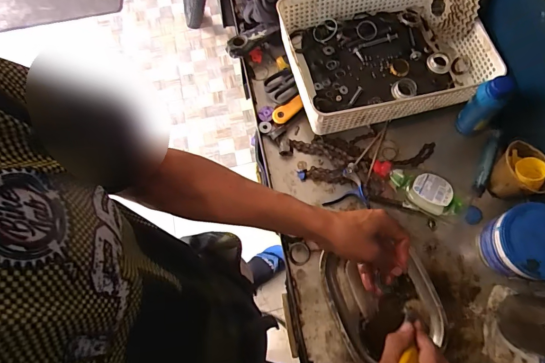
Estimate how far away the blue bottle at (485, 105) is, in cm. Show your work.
Edges: (509, 76), (462, 134)
True size: about 12.4 cm
Apparent size = sqrt((509 - 462)^2 + (134 - 76)^2) = 75 px
Focal length: about 360 px
Distance = focal length * true size / apparent size = 360 * 12.4 / 75 = 59.5 cm
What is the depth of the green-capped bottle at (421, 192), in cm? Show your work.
Edges: (389, 177), (462, 205)
True size: about 13.1 cm
Apparent size = sqrt((462 - 389)^2 + (205 - 177)^2) = 78 px
Distance = focal length * true size / apparent size = 360 * 13.1 / 78 = 60.5 cm
